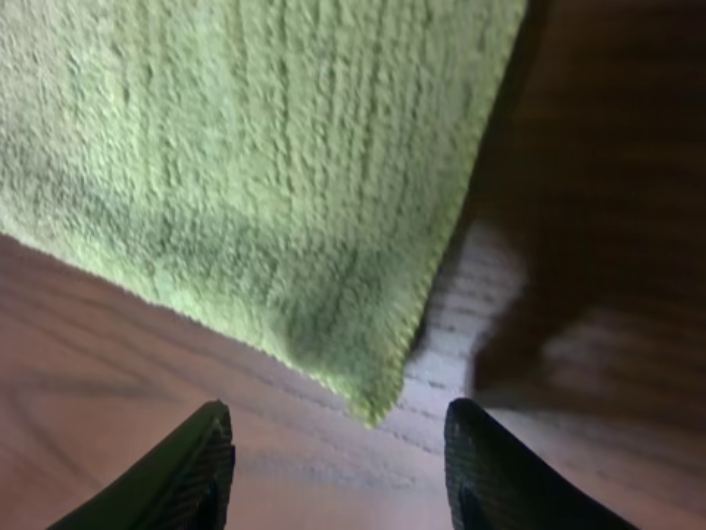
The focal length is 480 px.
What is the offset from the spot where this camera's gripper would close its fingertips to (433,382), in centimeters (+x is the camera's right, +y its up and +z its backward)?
(2.2, 0.9, -1.0)

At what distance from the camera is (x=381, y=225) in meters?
0.089

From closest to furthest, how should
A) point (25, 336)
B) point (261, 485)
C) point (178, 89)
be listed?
point (178, 89), point (261, 485), point (25, 336)

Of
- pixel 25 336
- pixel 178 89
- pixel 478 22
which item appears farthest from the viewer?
pixel 25 336

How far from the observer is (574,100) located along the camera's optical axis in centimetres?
7.4

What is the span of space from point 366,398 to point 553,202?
0.053m

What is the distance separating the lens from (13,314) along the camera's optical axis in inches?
6.65

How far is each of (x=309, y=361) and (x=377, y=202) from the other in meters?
0.038

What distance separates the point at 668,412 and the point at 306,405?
0.078 m

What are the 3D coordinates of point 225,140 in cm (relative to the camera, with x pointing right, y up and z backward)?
(-2.6, 2.5, -9.5)

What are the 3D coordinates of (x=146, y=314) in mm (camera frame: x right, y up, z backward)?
(-60, -14, -137)

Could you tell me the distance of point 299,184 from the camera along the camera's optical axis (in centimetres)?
9.2

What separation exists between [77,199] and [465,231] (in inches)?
3.75

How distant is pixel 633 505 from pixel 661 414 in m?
0.023

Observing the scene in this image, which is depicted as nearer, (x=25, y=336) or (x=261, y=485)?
(x=261, y=485)

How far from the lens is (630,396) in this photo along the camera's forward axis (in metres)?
0.088

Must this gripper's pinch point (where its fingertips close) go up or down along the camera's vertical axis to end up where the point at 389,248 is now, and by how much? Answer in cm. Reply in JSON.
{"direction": "up", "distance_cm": 3.8}

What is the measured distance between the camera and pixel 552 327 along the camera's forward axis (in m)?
0.089

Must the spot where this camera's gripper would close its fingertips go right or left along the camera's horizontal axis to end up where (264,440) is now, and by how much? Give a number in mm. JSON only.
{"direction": "left", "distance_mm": 21}

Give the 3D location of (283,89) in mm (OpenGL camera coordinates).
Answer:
(-13, 32, -85)

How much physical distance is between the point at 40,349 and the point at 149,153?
11.2 cm

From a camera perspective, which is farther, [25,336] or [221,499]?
[25,336]

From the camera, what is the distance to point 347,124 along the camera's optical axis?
84 mm

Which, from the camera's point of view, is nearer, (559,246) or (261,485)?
(559,246)

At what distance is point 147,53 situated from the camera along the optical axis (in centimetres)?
9.5

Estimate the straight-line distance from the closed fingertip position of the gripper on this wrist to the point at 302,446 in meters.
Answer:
0.039

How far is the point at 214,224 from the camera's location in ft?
0.341
